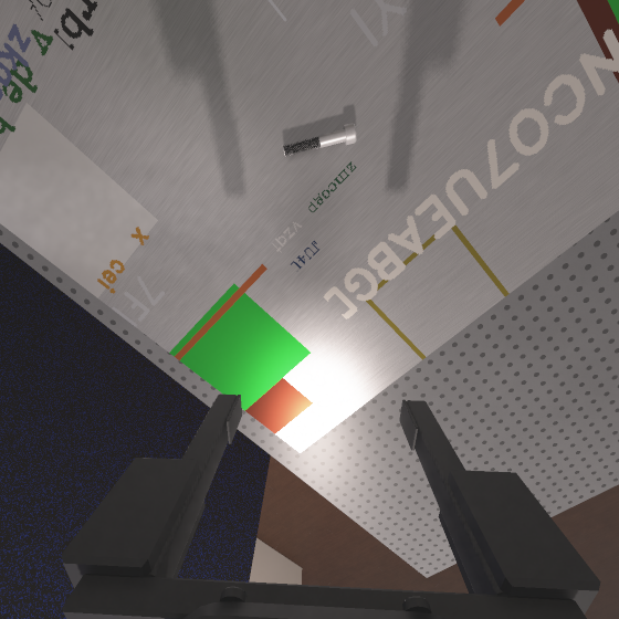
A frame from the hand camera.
How much more distant than the bolt at (324, 140) is point (82, 232)?
24 mm
How much more distant than point (601, 191) is point (328, 446)?
69 mm
How much more distant than point (369, 65) is point (260, 402)?
70 mm
How much more distant than point (223, 44) is point (170, 390)?
461 mm
how far away is point (223, 44) from the bolt at (324, 140)
68 mm
